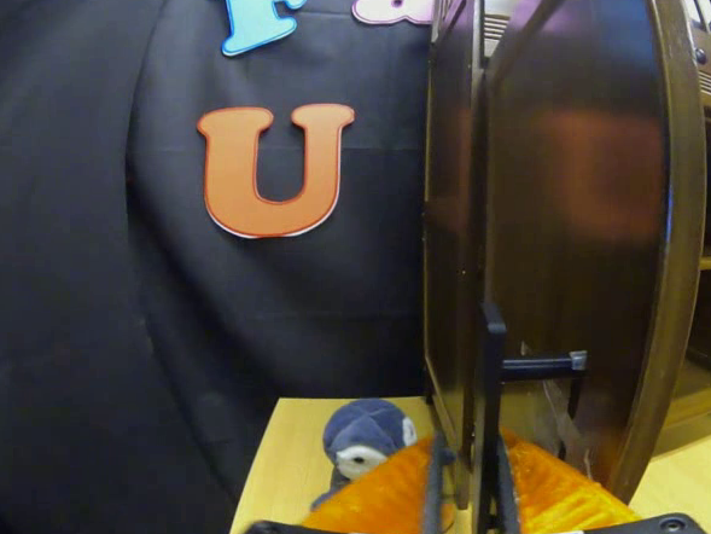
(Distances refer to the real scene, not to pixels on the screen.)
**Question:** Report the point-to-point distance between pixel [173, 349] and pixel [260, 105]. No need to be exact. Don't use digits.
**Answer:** Sixty centimetres

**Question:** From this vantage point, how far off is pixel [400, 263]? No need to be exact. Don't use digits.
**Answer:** Seventy-six centimetres

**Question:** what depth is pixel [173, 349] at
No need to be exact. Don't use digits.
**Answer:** Seventy-eight centimetres

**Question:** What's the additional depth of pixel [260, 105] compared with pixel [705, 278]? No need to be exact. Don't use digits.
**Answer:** Twenty centimetres

